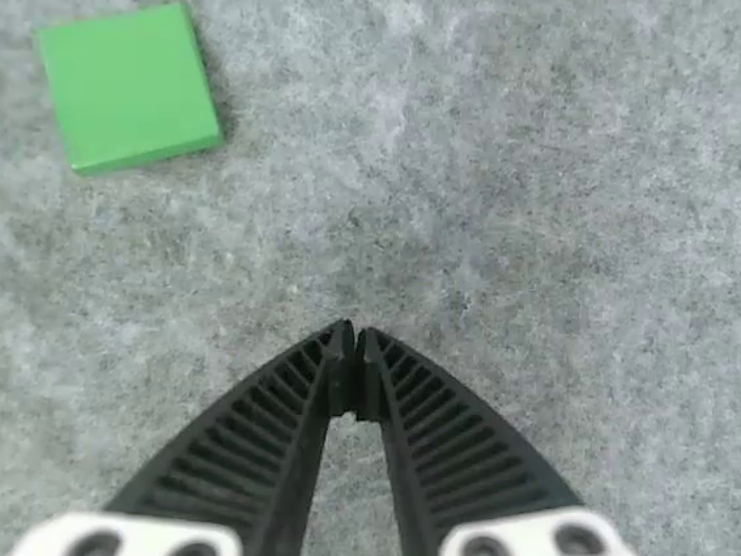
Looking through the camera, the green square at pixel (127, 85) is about 14.2 cm away.
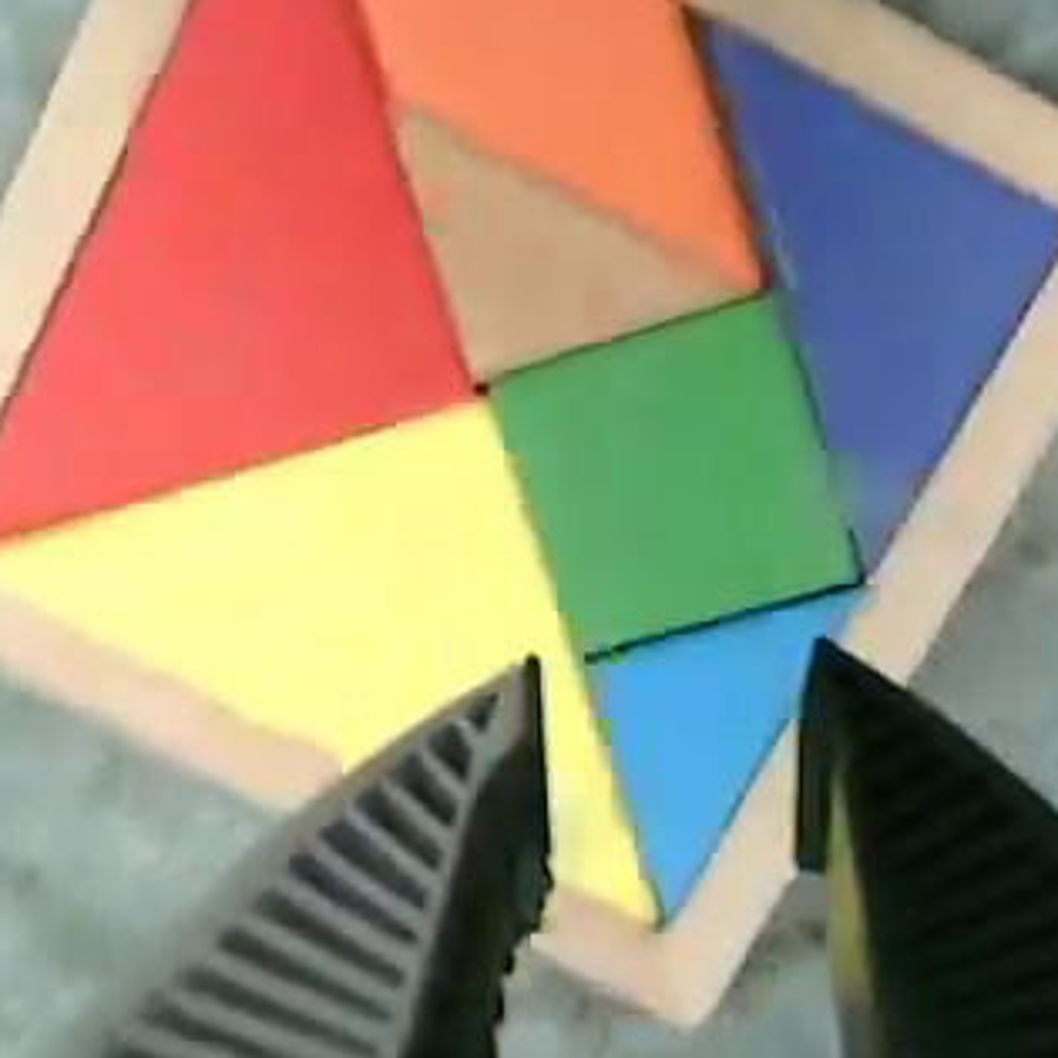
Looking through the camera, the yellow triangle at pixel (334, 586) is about 17.1 cm away.
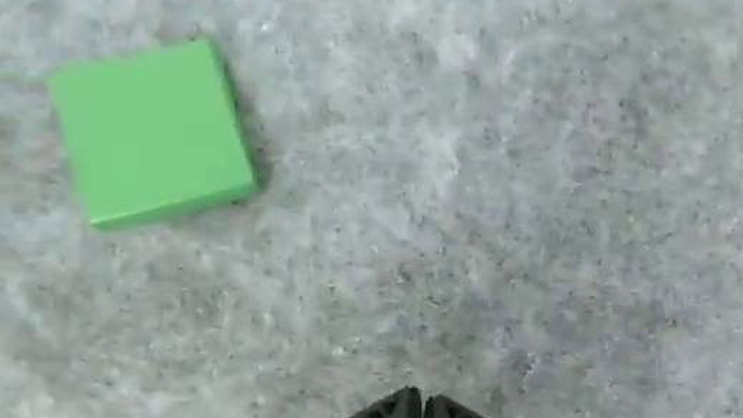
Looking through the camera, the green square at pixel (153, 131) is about 14.2 cm away.
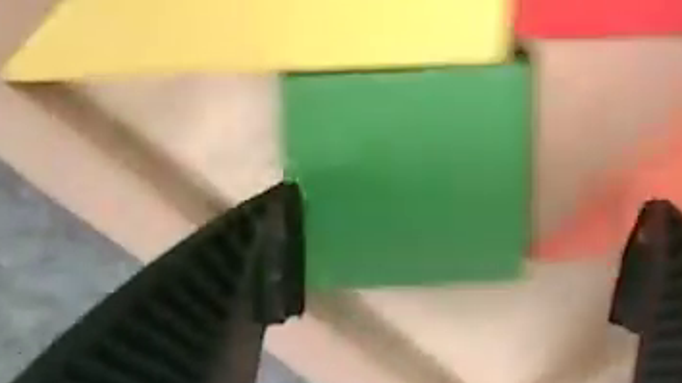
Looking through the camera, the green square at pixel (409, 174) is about 13.2 cm away.
